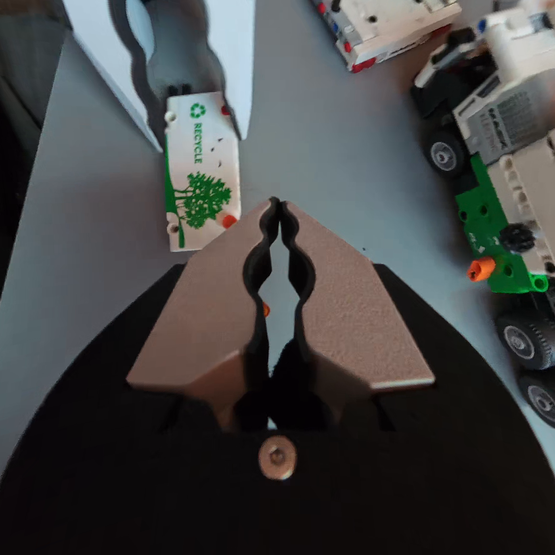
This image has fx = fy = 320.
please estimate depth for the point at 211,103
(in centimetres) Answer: 17.3 cm
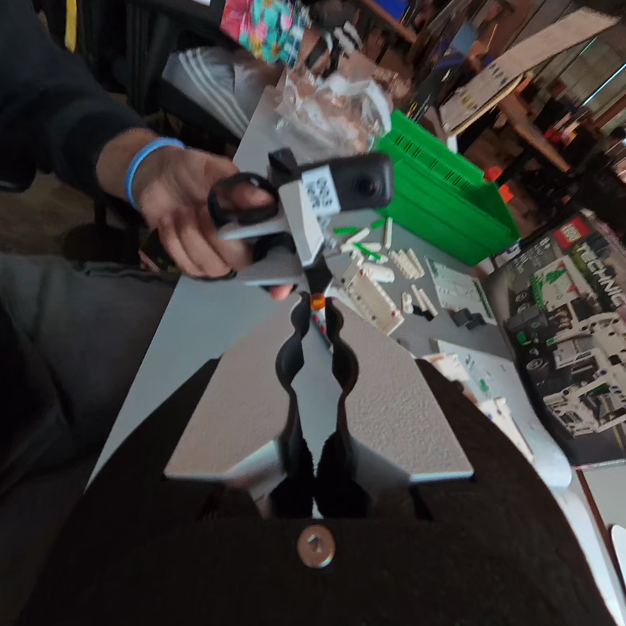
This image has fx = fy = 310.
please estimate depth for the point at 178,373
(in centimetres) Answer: 25.2 cm
